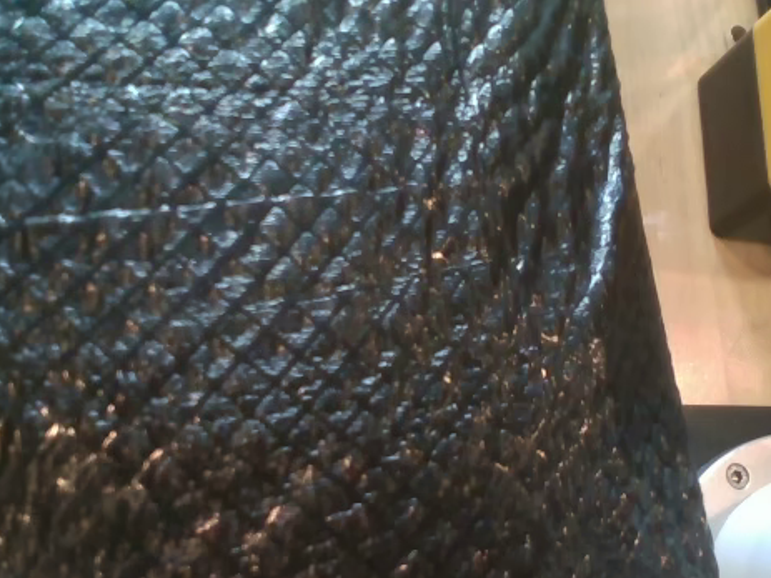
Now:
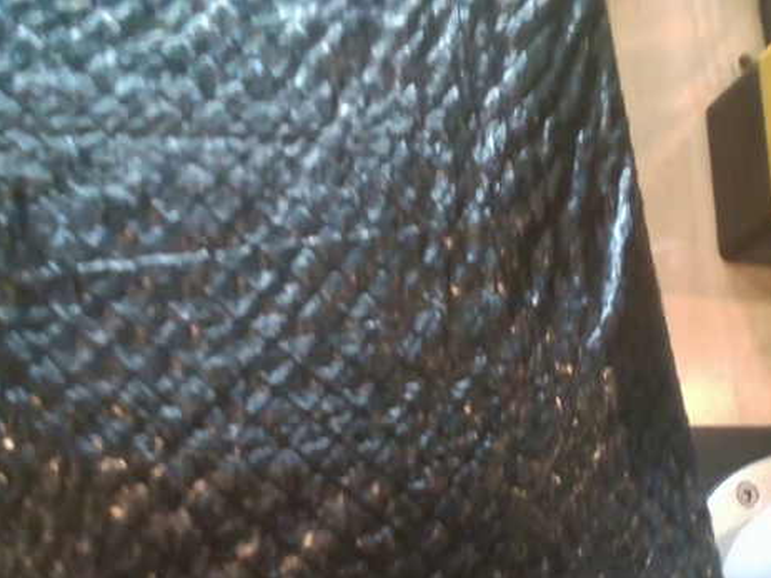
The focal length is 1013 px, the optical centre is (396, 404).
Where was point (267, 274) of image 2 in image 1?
[233, 232]
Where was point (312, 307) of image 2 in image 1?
[281, 269]
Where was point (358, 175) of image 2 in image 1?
[333, 131]
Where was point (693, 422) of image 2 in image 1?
[684, 398]
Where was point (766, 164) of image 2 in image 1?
[760, 135]
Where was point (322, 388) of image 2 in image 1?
[291, 355]
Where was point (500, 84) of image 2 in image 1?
[485, 41]
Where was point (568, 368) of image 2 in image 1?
[554, 338]
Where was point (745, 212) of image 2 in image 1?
[737, 186]
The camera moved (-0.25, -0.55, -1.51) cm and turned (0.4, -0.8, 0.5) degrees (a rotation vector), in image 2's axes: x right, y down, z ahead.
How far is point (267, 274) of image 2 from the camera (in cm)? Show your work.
Same point in image 1: (233, 232)
Lens distortion: small
Corrected for the turn = (233, 232) rotated by (-0.4, 0.8, -0.5) degrees = (246, 241)
Shift in y = 241 - 274 = -33 px
Pixels from centre = 241 - 404 = -163 px
Depth = (focal length × move down - pixels from centre × move ahead) / shift = (1013 × (-0.55) - (-163) × (-1.51)) / (-33) = (-557.15 - 246.13) / (-33) = -803.28 / (-33) = 24.3 cm
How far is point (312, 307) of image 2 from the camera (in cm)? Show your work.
Same point in image 1: (281, 269)
Lens distortion: small
Corrected for the turn = (281, 269) rotated by (-0.4, 0.8, -0.5) degrees = (294, 277)
Shift in y = 277 - 307 = -30 px
Pixels from centre = 277 - 404 = -127 px
Depth = (focal length × move down - pixels from centre × move ahead) / shift = (1013 × (-0.55) - (-127) × (-1.51)) / (-30) = (-557.15 - 191.77) / (-30) = -748.92 / (-30) = 25.0 cm
